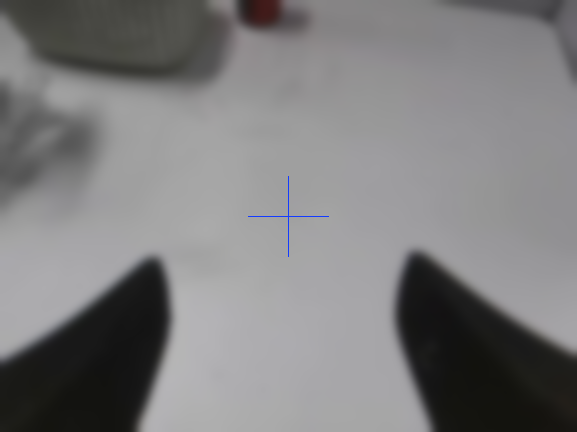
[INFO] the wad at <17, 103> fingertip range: 384 mm
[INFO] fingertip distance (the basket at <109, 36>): 401 mm
